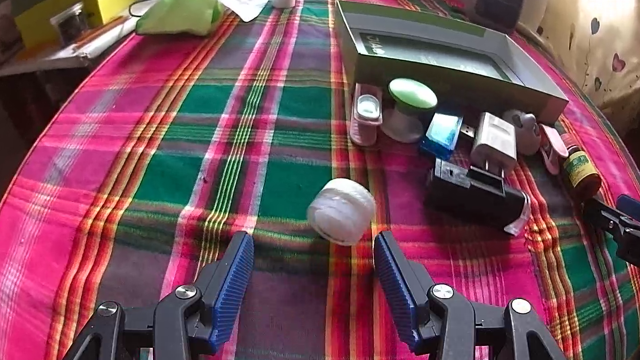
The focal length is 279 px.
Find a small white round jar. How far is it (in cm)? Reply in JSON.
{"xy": [341, 215], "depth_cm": 11.1}
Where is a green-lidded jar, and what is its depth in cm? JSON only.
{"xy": [410, 110], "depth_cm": 16.1}
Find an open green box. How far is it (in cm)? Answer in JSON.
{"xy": [443, 57], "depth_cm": 27.1}
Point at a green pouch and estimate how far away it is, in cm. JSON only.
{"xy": [181, 9], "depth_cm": 24.2}
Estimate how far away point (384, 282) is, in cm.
10.1
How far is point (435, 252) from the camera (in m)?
0.13
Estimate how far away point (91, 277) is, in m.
0.10
